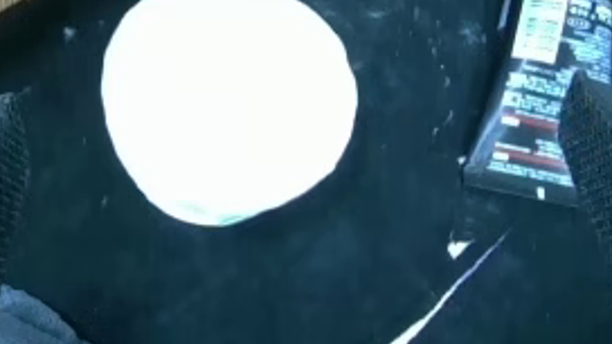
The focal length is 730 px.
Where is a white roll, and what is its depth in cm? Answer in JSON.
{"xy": [230, 88], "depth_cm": 29.3}
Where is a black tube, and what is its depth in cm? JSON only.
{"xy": [554, 43], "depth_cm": 33.7}
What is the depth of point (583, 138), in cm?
11.2
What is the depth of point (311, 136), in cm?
29.5
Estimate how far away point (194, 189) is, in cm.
28.0
